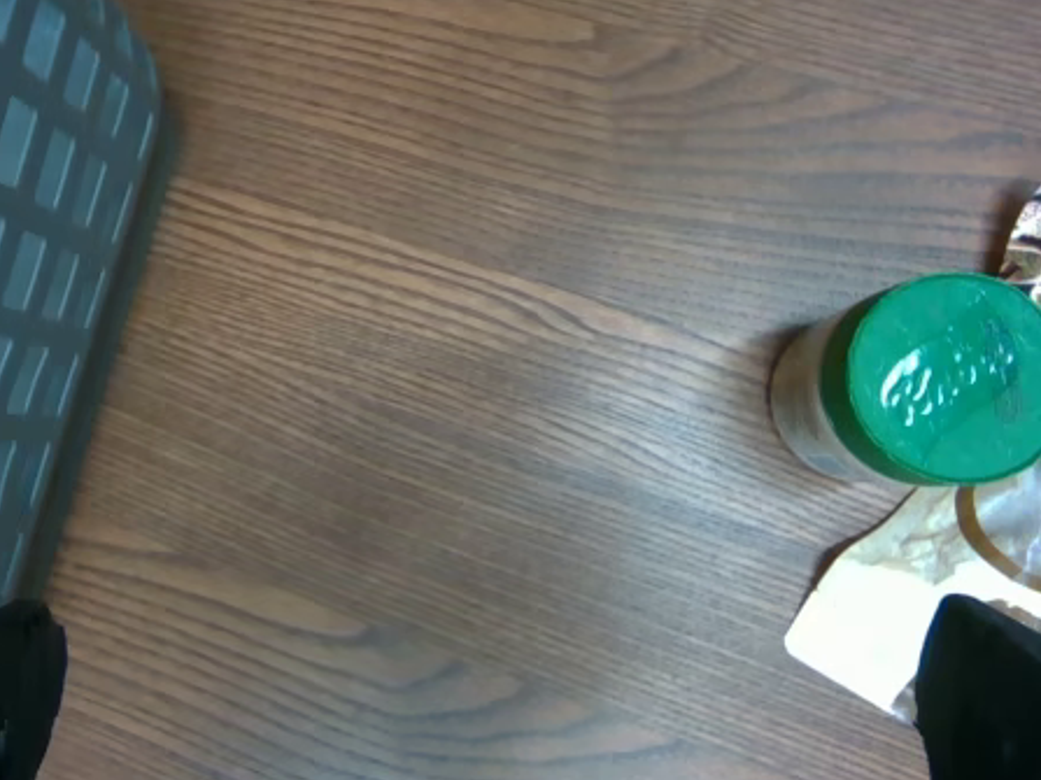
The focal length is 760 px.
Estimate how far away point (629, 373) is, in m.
0.32
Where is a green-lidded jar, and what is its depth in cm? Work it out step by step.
Position in the image: (953, 383)
Edge pixels: (922, 278), (922, 483)
Size in pixels = 483 - 278 = 205 px
Physical size ≈ 6.3 cm
Distance from the camera = focal length * physical size / size in pixels = 760 * 6.3 / 205 = 23.4 cm
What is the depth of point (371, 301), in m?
0.34
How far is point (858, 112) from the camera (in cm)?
32.4
